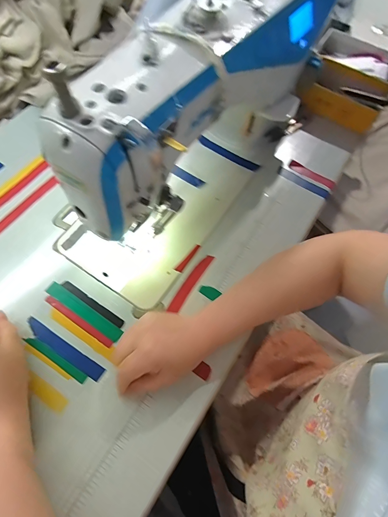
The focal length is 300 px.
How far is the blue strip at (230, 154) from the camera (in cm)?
52.1
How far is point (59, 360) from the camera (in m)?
0.369
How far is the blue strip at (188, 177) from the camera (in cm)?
49.7
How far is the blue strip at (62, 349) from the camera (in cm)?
37.5
